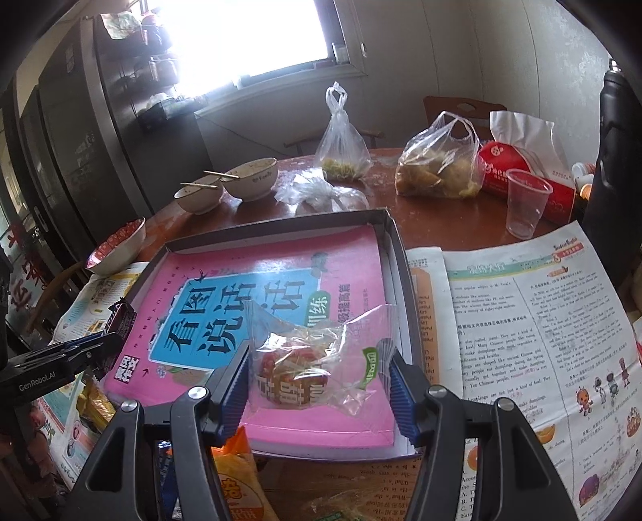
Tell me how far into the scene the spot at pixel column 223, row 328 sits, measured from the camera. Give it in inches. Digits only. 8
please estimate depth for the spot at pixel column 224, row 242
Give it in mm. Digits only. 293
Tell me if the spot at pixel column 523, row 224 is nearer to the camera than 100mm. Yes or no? No
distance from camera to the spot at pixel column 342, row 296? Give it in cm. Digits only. 21
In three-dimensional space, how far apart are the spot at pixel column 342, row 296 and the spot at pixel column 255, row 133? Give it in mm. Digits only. 1232
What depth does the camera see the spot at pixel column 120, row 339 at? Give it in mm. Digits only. 156
